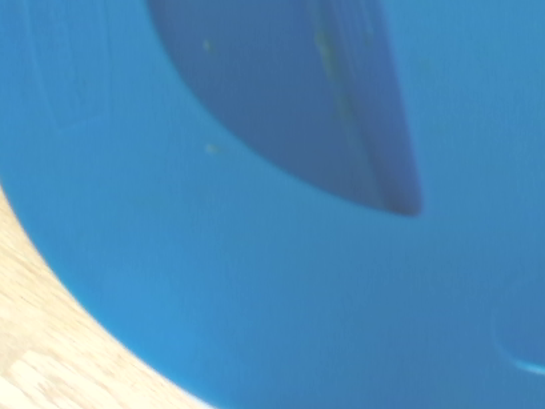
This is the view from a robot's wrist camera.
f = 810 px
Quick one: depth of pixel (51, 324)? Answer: 36.2 cm.
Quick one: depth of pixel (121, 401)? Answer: 39.4 cm.
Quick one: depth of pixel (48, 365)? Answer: 37.1 cm.
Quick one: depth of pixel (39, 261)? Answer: 34.7 cm.
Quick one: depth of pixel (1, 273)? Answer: 34.3 cm.
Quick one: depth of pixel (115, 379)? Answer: 38.7 cm.
